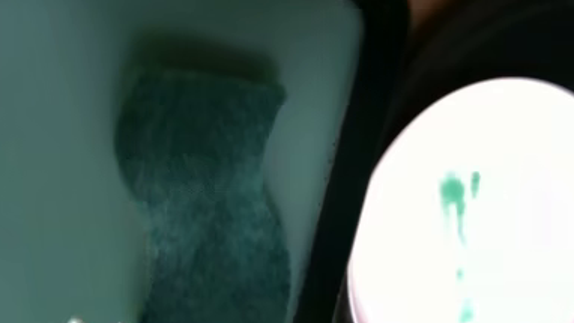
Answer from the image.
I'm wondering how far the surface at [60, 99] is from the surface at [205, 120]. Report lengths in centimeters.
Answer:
6.3 cm
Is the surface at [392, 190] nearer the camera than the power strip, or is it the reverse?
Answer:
not found
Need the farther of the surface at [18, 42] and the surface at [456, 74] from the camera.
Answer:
the surface at [456, 74]
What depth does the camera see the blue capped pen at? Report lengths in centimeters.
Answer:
not in view
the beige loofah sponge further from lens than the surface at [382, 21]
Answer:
not found
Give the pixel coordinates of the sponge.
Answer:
[203, 206]
